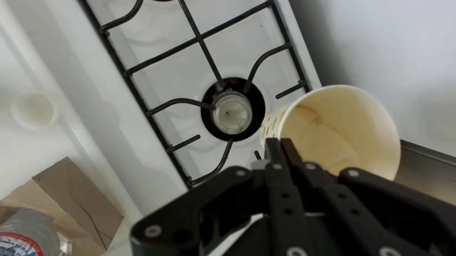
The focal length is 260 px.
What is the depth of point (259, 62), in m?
0.347
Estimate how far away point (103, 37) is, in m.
0.345
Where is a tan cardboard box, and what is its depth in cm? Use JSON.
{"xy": [59, 193], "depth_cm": 27.5}
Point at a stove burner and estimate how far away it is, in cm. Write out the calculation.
Location: (233, 121)
Endpoints: (201, 109), (265, 109)
Span in pixels = 265 - 201 = 64 px
Real span: about 9.8 cm
Depth = focal length * real span / span in pixels = 260 * 9.8 / 64 = 39.8 cm
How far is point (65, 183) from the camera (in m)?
0.292
